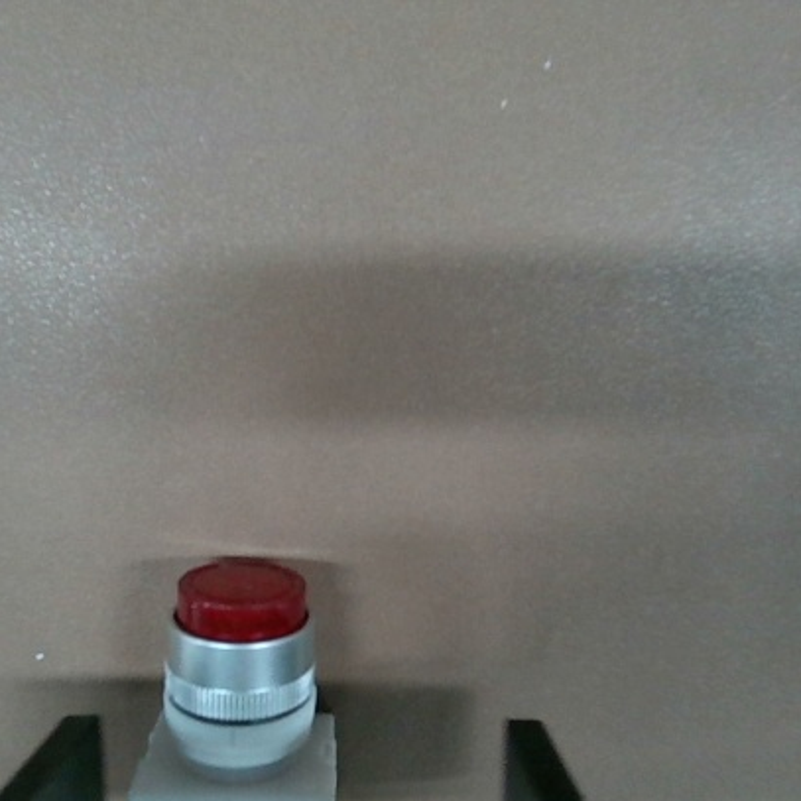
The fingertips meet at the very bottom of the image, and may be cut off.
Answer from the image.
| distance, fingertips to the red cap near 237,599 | 0.053 m |
